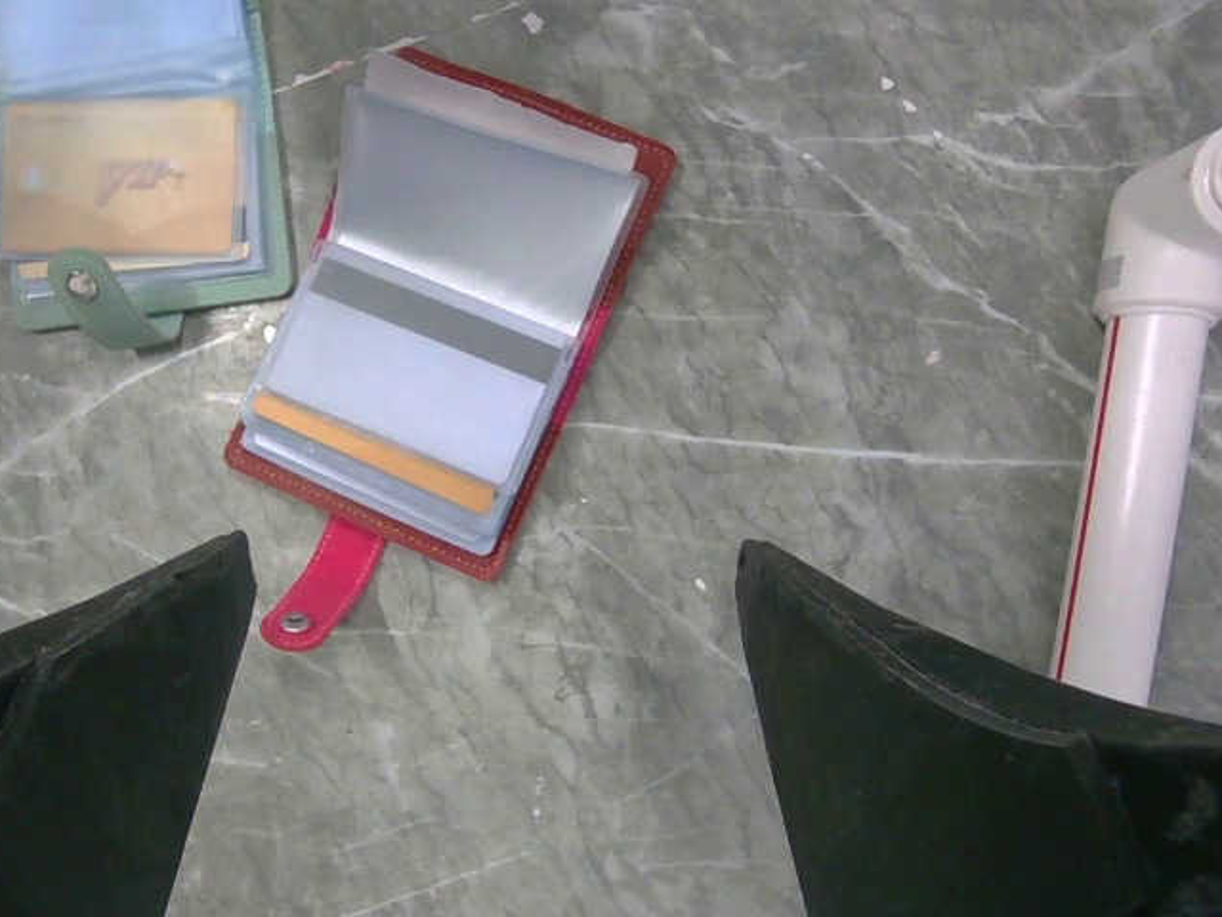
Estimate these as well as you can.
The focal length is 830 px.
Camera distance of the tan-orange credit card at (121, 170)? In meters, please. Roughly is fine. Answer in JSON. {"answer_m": 0.29}
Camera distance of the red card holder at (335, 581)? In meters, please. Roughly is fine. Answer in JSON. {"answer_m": 0.28}
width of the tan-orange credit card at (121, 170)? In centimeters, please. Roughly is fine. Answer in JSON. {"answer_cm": 5}
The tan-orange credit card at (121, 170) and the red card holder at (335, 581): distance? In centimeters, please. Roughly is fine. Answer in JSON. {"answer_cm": 16}
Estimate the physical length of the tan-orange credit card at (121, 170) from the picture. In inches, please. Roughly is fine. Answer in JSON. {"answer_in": 3}
